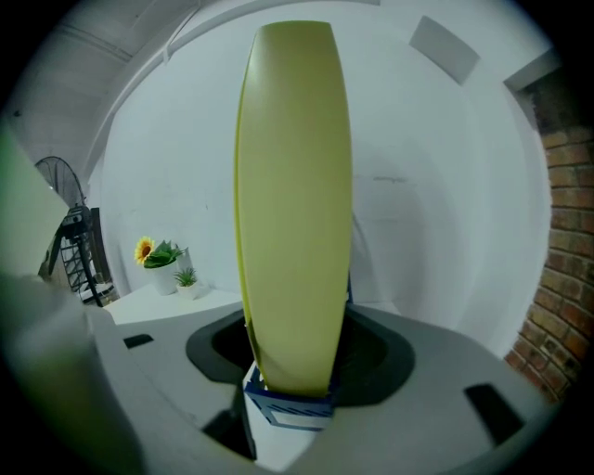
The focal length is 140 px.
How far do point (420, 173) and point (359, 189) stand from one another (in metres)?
0.16

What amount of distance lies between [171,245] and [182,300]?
22.0 cm

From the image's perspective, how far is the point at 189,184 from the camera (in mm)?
351

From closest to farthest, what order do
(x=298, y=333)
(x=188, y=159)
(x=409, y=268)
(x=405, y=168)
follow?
(x=298, y=333) → (x=405, y=168) → (x=409, y=268) → (x=188, y=159)

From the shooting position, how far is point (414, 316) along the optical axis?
11.55 inches

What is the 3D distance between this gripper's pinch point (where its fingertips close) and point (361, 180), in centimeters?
28.0

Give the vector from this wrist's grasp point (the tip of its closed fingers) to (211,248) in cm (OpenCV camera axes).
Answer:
(-24.7, -1.8, 25.9)

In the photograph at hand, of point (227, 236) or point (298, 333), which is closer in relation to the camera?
point (298, 333)

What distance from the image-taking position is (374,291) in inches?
12.05

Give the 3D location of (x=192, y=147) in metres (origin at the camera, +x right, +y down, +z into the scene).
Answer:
(-0.334, -0.279, 0.333)

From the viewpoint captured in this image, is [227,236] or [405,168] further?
[227,236]

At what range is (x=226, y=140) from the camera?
312 millimetres

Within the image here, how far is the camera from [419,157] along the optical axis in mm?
242

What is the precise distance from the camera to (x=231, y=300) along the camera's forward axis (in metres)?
0.34

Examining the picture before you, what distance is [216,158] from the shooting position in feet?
1.06

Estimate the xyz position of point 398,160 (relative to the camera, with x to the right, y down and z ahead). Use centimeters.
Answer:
(22.2, -17.0, 25.4)

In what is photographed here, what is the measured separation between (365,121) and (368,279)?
1.219 feet

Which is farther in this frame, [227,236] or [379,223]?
[227,236]

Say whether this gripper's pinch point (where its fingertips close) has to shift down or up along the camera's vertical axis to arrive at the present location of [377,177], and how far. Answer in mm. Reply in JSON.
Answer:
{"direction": "up", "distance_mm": 180}

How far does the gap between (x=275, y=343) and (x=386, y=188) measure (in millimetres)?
331

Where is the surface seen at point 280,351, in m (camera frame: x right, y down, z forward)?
(-0.010, 0.062, 0.063)

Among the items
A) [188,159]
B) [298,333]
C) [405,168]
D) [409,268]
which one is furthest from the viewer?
[188,159]

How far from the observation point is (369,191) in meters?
0.28

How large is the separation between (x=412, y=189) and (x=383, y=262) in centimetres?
17.9

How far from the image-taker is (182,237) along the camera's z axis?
1.262 ft

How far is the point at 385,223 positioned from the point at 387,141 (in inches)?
7.39

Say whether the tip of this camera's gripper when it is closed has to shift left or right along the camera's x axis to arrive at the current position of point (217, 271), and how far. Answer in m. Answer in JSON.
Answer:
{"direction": "left", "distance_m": 0.233}
